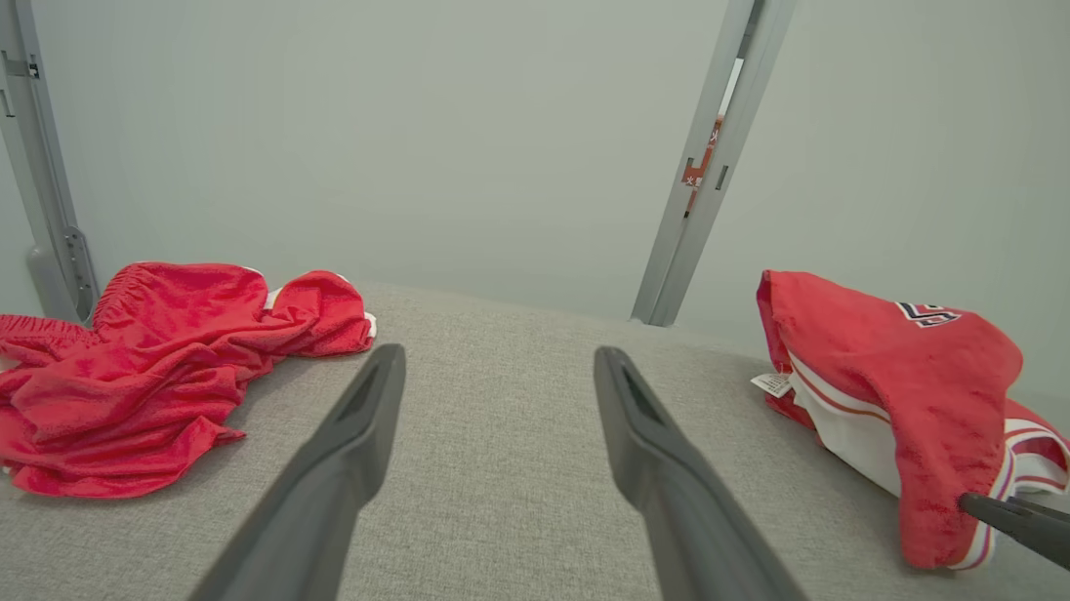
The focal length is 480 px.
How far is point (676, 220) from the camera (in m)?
0.723
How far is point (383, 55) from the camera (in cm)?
65.3
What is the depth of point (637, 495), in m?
0.081
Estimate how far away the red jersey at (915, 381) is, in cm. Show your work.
Real size ≈ 11.1 cm
Edge pixels: (834, 453), (985, 320)
Apparent size = √((985 - 834)² + (453 - 320)²) = 201 px
Depth = focal length · real size / apparent size = 480 · 11.1 / 201 = 26.5 cm
